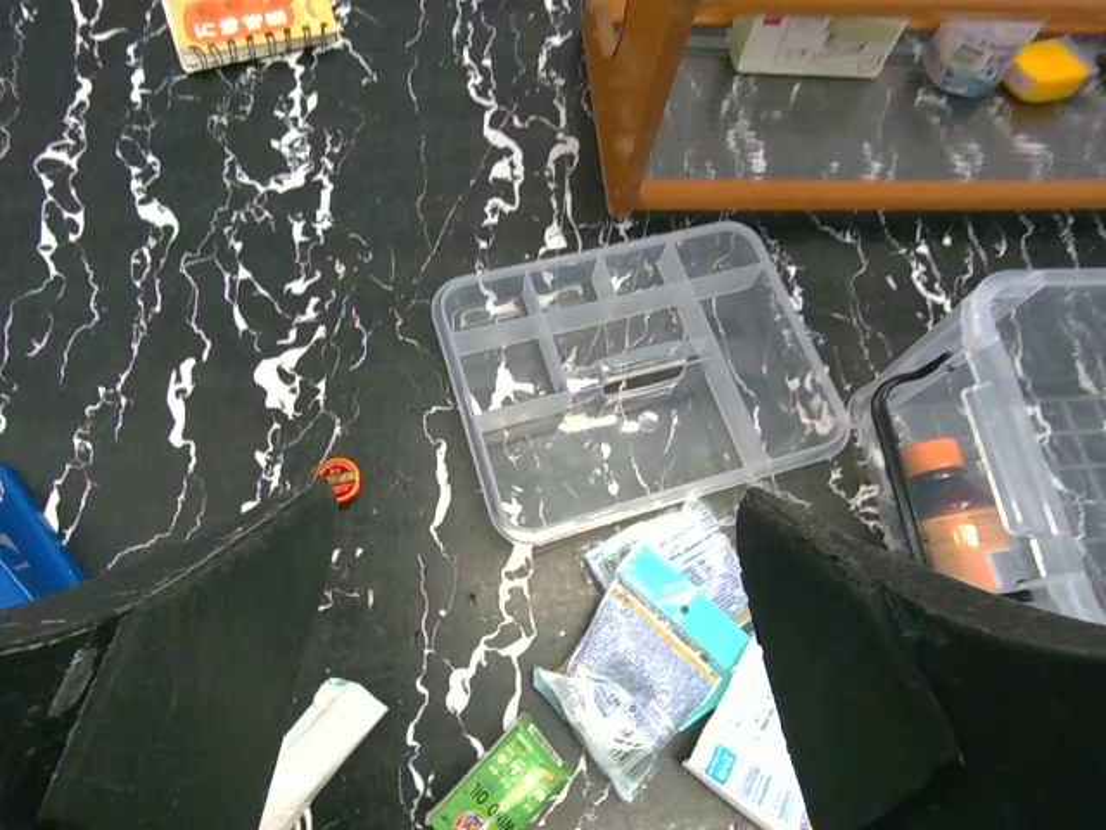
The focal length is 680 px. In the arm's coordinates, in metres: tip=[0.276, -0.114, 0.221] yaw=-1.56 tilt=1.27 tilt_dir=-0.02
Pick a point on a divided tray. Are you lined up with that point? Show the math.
Divided tray: at (631, 370)
Spot straight below the gripper: (495, 618)
Gap right in the image ≈ 0.074 m
Gap up in the image ≈ 0.139 m
Image right, in the arm's axes = (cos(yaw), sin(yaw)) = (cos(-1.56), sin(-1.56)) = (0.011, -1.000)
Image up, in the arm's axes = (-sin(yaw), cos(yaw)) = (1.000, 0.011)
Move = gap right × image right + gap up × image up = 0.074 × (0.011, -1.000) + 0.139 × (1.000, 0.011) = (0.140, -0.072) m
New position = tip + move = (0.276, -0.114) + (0.140, -0.072) = (0.416, -0.186) m
Distance to move = √(0.140² + (-0.072)²) = 0.157 m
Lined up (within 0.02 m)? 0.157 ≥ 0.02, so no
